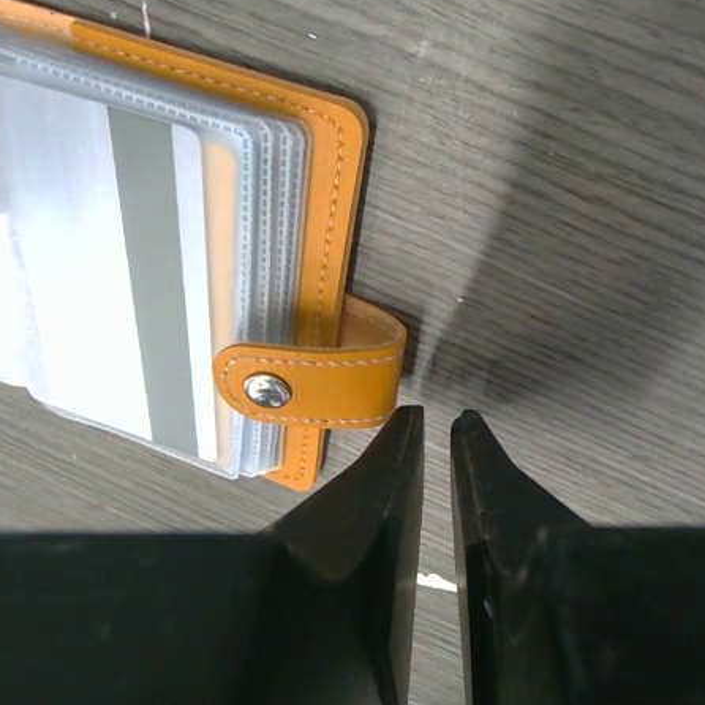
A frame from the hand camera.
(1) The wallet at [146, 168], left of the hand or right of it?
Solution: The wallet at [146, 168]? left.
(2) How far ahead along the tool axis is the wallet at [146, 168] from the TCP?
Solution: Something like 2.2 cm.
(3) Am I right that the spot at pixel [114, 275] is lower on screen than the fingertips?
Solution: No.
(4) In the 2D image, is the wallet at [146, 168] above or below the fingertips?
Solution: The wallet at [146, 168] appears above the fingertips in the 2D image.
